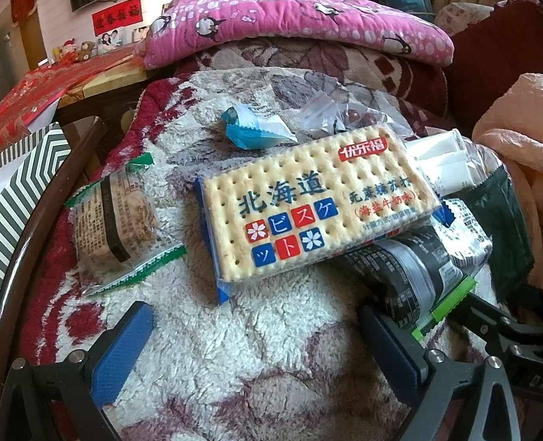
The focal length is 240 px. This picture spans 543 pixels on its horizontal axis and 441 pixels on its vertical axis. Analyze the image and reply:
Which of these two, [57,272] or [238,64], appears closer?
[57,272]

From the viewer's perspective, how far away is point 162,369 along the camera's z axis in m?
0.081

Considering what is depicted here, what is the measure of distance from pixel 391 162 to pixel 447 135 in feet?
0.292

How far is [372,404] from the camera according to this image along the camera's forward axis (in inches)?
2.92

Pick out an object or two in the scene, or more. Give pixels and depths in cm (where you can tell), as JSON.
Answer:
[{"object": "cracker pack", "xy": [318, 199], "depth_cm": 10.3}, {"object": "floral blanket", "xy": [258, 361], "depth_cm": 8.7}, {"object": "pink penguin pillow", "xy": [297, 17]}, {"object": "fleecy blanket", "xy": [258, 341], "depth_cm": 9.3}]

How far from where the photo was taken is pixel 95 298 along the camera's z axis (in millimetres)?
102

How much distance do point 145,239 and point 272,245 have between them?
61 millimetres

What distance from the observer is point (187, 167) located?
14.7cm

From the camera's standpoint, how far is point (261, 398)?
3.02 inches

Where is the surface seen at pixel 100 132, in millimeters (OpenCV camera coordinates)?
(-209, -113, 231)

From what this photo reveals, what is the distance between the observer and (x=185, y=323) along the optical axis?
9.6 cm

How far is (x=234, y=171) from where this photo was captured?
11.7 centimetres

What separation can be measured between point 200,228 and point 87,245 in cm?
6.3

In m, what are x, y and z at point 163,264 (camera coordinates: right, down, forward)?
(-0.056, 0.022, 0.115)

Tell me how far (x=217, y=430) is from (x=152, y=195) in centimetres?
13.1

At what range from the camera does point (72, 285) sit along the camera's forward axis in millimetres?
107

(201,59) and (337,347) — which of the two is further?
(201,59)

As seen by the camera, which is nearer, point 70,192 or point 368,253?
point 368,253
